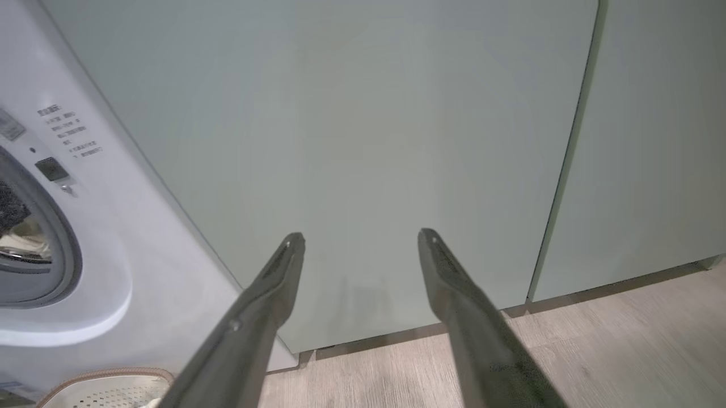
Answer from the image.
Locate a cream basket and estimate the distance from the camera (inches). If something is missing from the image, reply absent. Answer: <107, 385>, 18 inches
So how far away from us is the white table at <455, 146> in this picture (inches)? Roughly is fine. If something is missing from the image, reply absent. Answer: absent
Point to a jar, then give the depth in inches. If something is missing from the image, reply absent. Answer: absent
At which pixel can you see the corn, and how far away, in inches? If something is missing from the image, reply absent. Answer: absent
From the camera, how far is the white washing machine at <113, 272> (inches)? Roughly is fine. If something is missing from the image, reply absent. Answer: 13 inches.
